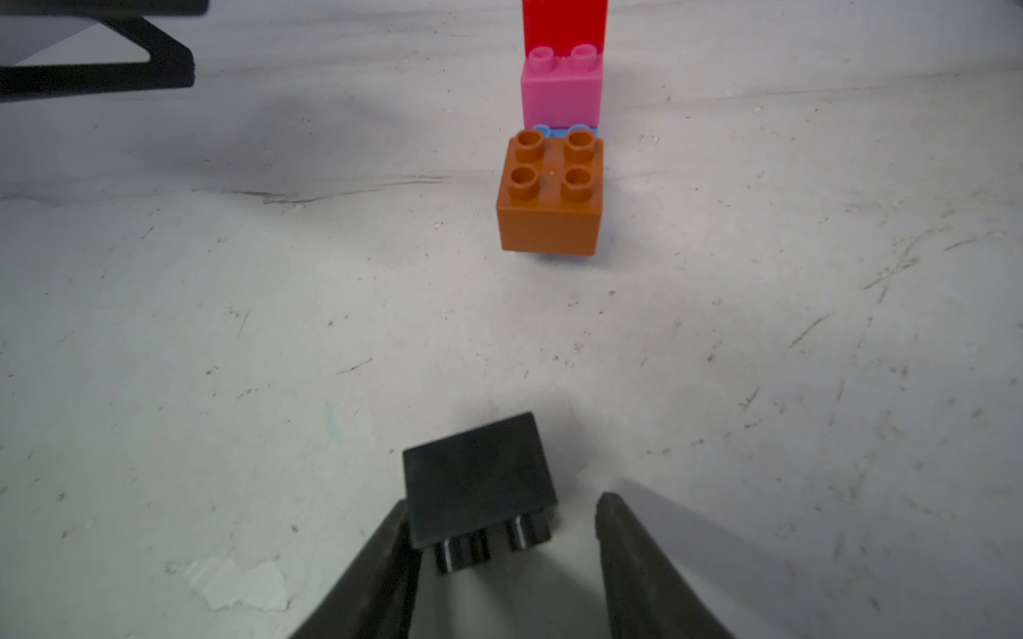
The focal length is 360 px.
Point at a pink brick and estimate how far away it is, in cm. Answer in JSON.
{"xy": [562, 83], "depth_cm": 13.8}
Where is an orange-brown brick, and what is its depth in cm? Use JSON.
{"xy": [552, 178], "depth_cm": 11.1}
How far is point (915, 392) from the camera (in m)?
0.11
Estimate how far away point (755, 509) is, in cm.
9.6
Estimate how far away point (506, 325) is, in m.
0.13
